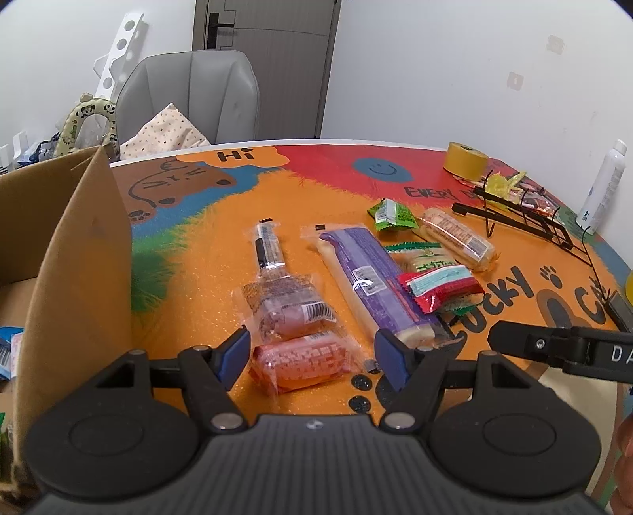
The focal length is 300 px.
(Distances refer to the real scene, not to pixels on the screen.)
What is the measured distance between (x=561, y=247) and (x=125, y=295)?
0.544 m

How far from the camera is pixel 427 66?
0.919 m

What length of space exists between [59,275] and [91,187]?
0.222 ft

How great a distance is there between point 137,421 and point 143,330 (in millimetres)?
139

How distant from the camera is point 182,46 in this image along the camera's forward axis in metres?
1.221

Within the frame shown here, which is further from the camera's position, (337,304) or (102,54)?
(102,54)

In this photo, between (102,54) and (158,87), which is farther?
(102,54)

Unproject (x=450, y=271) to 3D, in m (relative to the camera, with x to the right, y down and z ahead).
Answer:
(0.097, 0.004, 0.193)

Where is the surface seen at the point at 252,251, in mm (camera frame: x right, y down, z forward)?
(-52, -12, 246)

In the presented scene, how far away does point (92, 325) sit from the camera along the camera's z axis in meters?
0.093

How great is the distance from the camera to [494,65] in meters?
0.649

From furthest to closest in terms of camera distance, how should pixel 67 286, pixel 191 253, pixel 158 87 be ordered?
1. pixel 158 87
2. pixel 191 253
3. pixel 67 286

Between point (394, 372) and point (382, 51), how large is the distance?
1520 mm

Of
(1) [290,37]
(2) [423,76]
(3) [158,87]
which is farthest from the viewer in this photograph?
(1) [290,37]

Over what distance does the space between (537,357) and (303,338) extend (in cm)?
12.9

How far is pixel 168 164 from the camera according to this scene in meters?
0.367

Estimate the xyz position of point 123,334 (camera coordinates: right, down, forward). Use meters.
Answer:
(-0.095, 0.035, 0.123)

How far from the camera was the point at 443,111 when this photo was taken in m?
0.922

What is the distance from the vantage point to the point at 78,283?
9.1cm

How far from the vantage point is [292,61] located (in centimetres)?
152.7

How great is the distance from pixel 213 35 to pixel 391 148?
149.8 centimetres

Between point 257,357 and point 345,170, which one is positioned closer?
point 257,357

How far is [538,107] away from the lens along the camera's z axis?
1.852 feet
